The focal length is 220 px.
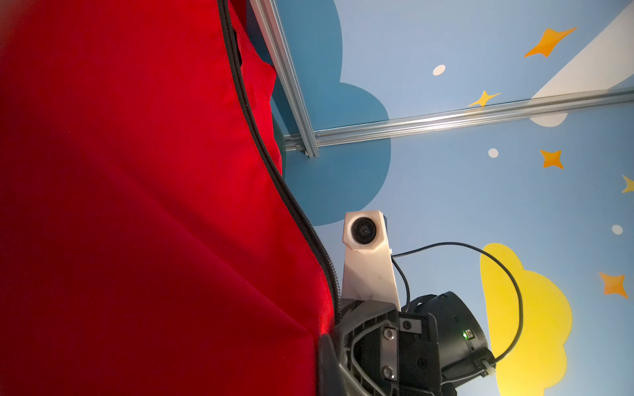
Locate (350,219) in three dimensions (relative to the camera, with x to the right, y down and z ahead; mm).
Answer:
(32, 3, 184)

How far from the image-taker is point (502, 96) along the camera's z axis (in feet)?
1.79

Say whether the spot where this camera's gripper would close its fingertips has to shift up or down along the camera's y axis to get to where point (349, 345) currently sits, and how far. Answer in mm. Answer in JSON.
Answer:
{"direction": "down", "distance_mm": 19}

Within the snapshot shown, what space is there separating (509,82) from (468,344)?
59.0 cm

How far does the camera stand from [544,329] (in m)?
0.50

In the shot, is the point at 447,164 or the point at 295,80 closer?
the point at 295,80

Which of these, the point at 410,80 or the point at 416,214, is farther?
the point at 416,214

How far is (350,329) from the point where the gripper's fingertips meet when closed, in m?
0.05

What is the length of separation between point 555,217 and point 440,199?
24.9cm

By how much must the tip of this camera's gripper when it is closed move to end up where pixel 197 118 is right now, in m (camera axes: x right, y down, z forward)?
(-0.079, -0.114, 0.060)

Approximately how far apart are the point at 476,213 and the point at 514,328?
0.26 metres

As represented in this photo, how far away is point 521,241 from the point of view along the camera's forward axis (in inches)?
20.96

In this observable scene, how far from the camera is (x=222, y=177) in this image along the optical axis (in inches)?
5.80

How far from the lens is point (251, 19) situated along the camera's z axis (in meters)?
0.37

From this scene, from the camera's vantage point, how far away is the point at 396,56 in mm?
453

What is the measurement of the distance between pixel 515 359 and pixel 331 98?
0.72 metres

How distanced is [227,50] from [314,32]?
0.33 metres

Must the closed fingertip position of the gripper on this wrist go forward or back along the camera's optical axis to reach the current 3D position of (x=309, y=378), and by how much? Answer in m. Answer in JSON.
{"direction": "back", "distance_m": 0.023}

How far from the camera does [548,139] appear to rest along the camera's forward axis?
55.4cm

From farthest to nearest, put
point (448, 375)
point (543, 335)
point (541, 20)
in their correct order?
point (543, 335)
point (541, 20)
point (448, 375)

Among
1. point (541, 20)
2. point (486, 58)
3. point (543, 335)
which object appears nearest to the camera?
point (541, 20)

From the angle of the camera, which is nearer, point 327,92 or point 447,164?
point 327,92

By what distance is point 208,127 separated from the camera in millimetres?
155

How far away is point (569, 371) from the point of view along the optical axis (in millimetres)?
473

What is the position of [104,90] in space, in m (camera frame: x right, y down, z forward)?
(-0.098, -0.056, 0.105)

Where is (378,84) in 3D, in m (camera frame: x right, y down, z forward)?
(0.157, -0.289, 0.519)

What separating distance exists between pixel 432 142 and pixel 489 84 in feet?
0.52
